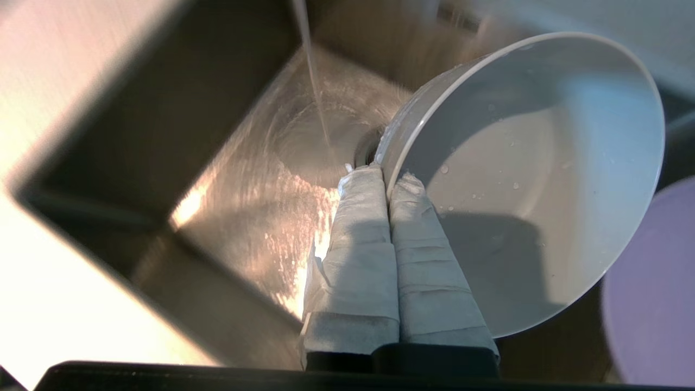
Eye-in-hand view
I want to know how far the surface at (x=233, y=244) is from the lavender plate at (x=651, y=288). Report lengths in inches. Format: JSON
Answer:
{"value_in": 18.6}
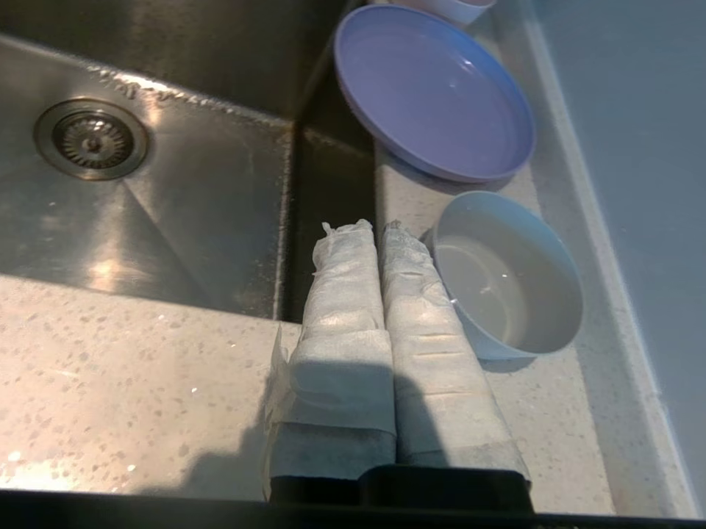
I want to know how far the plate at (x=432, y=91) is from the greyish-white dish at (x=505, y=278). Report lengths in inches. Format: JSON
Answer:
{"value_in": 7.2}
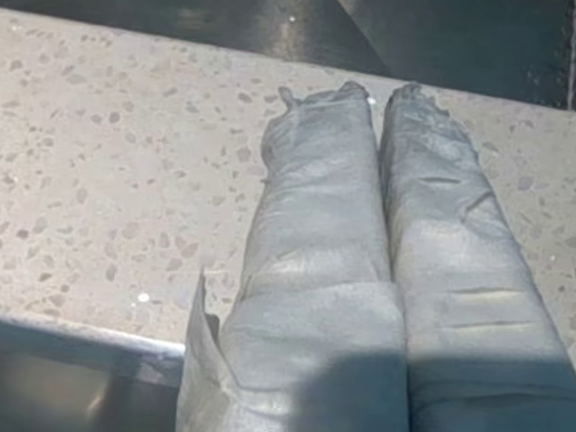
I want to know how far the surface at (x=554, y=192) is from the surface at (x=455, y=75). Report lengths in inches. Format: JSON
Answer:
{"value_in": 11.5}
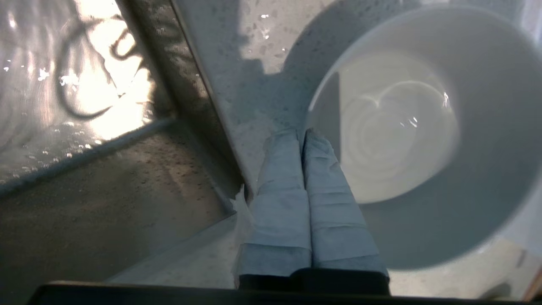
I want to know how far the surface at (x=56, y=165) is from the surface at (x=251, y=177). Report lengths in inches. Format: JSON
Answer:
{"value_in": 10.8}
